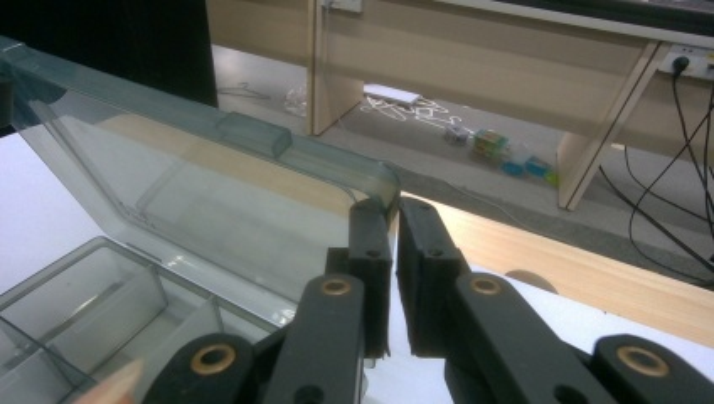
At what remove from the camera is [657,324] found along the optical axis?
0.987 ft

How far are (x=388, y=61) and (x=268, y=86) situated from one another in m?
1.02

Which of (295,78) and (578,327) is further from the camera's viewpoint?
(295,78)

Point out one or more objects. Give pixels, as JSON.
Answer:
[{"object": "lid", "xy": [194, 180]}]

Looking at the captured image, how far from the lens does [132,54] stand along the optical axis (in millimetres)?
1094

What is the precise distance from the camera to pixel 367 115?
2072 mm

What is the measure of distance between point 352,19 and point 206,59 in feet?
1.93

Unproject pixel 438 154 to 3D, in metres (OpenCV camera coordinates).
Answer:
(0.404, -0.238, 1.805)

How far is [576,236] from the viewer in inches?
55.18

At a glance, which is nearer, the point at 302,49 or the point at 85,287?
the point at 85,287

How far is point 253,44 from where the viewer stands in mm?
1676

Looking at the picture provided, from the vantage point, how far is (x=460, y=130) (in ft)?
6.62

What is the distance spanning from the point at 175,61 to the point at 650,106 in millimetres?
1582

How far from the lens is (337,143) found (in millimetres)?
1787

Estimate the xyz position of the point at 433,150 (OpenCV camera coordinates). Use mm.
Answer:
(384, -258, 1831)

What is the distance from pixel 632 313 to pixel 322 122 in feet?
5.39

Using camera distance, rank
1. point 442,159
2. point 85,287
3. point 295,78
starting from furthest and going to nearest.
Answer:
point 295,78, point 442,159, point 85,287

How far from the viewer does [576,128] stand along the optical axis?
4.520 ft
